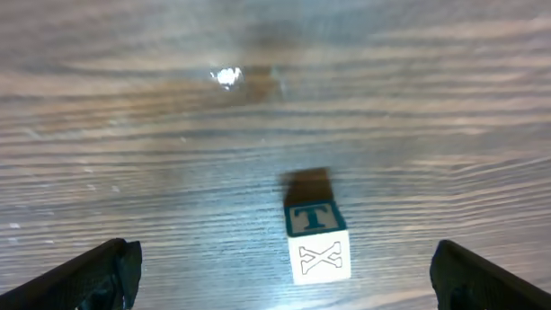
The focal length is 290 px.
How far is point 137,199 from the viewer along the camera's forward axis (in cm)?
16.2

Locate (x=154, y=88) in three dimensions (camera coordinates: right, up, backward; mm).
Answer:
(-59, 32, -141)

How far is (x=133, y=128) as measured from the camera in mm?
147

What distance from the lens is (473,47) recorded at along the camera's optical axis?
0.455ft

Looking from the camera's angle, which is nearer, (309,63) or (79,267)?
(79,267)

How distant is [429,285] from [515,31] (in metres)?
0.156

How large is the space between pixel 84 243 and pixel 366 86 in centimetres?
18.2

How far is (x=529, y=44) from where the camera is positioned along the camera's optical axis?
139 mm

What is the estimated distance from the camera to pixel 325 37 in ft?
0.443

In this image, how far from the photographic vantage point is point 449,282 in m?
0.084

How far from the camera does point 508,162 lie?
0.532ft

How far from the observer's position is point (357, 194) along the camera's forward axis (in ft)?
0.545

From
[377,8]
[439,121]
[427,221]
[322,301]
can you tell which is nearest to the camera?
[377,8]

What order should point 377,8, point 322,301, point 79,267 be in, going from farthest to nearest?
point 322,301 > point 377,8 > point 79,267

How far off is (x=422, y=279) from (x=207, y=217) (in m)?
0.146

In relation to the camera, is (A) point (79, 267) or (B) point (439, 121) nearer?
(A) point (79, 267)

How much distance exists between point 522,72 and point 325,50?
10.0 cm

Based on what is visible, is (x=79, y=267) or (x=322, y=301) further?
(x=322, y=301)

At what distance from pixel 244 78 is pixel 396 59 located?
0.243ft

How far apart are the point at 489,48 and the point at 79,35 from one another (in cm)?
19.2

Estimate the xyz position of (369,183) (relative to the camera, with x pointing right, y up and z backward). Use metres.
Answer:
(0.053, -0.016, -0.164)

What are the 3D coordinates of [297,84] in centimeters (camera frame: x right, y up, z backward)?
(1.1, 3.5, -14.2)

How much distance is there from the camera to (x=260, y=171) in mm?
159
